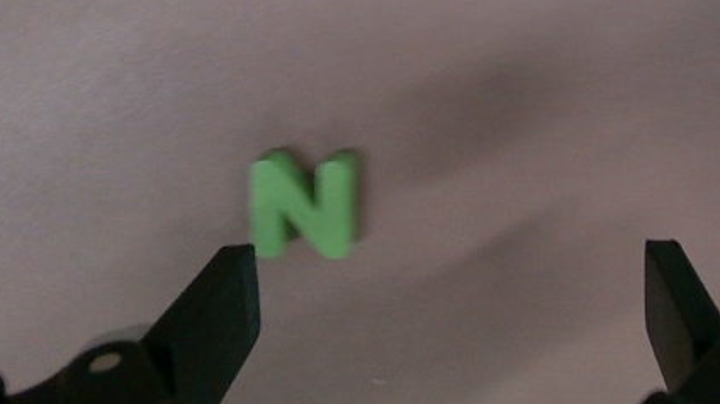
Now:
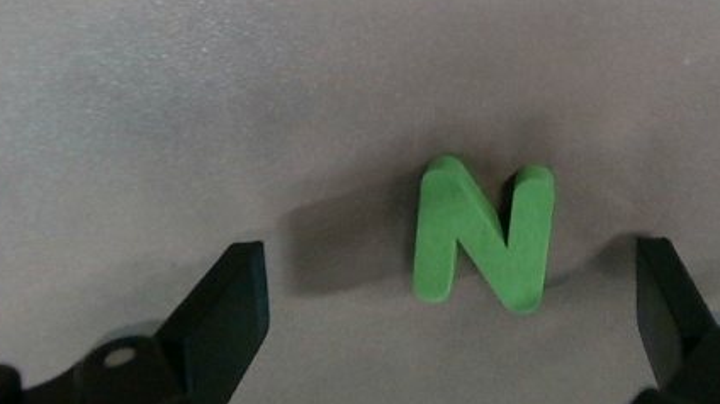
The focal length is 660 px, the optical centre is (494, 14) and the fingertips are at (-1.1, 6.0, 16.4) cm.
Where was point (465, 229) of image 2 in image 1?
[285, 203]
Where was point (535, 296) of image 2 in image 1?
[345, 246]
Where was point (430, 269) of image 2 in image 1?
[263, 233]
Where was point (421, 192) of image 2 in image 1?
[250, 179]
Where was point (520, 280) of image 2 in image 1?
[333, 235]
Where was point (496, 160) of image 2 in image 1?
[310, 150]
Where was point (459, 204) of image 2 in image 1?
[278, 185]
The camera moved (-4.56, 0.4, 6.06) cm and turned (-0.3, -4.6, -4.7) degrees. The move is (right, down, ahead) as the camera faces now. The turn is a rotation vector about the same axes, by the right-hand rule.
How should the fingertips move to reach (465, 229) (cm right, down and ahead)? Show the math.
Match in image 1: (285, 203)
Lens distortion: small
Corrected for the turn = (285, 203) rotated by (0.3, 4.6, 4.7) degrees = (328, 180)
Shift in x = 328 - 465 = -137 px
Pixels from centre = 328 - 494 = -166 px
Depth = (focal length × move right - pixels from centre × move ahead) / shift = (660 × (-4.56) - (-166) × 6.06) / (-137) = (-3009.6 - (-1005.96)) / (-137) = -2003.64 / (-137) = 14.6 cm
Right of the camera = (x - centre x) × depth / focal length = (465 - 494) × 14.6 / 660 = -0.6 cm
Down from the camera = (y - centre y) × depth / focal length = (229 - 14) × 14.6 / 660 = 4.8 cm
Offset = (right, down, depth) - fingertips = (-0.6, 4.8, 14.6) - (-1.1, 6.0, 16.4) = (0.5, -1.2, -1.8) cm
Between the fingers? maybe
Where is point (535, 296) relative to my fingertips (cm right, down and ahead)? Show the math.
Match in image 1: (345, 246)
Lens distortion: small
Corrected for the turn = (345, 246) rotated by (0.3, 4.6, 4.7) degrees = (382, 228)
Shift in x = 382 - 535 = -153 px
Pixels from centre = 382 - 494 = -112 px
Depth = (focal length × move right - pixels from centre × move ahead) / shift = (660 × (-4.56) - (-112) × 6.06) / (-153) = (-3009.6 - (-678.72)) / (-153) = -2330.88 / (-153) = 15.2 cm
Right of the camera = (x - centre x) × depth / focal length = (535 - 494) × 15.2 / 660 = 0.9 cm
Down from the camera = (y - centre y) × depth / focal length = (296 - 14) × 15.2 / 660 = 6.5 cm
Offset = (right, down, depth) - fingertips = (0.9, 6.5, 15.2) - (-1.1, 6.0, 16.4) = (2.0, 0.5, -1.2) cm
Between the fingers? maybe
